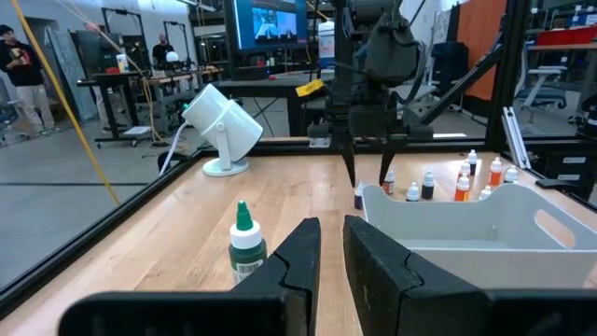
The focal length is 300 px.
Would the gripper have to move left or right to meet the green cap seen at (243,215)?
Options: left | right
left
Can you tell me the distance from the gripper's fingers to the black-labelled bottle seen at (247,248)?
Options: 7.0 centimeters | 16.8 centimeters | 10.8 centimeters
16.8 centimeters
How far is the green cap seen at (243,215) in front of your fingers, counting only the direction they point?
Options: 4.4 centimeters | 6.4 centimeters | 9.3 centimeters | 13.4 centimeters
13.4 centimeters
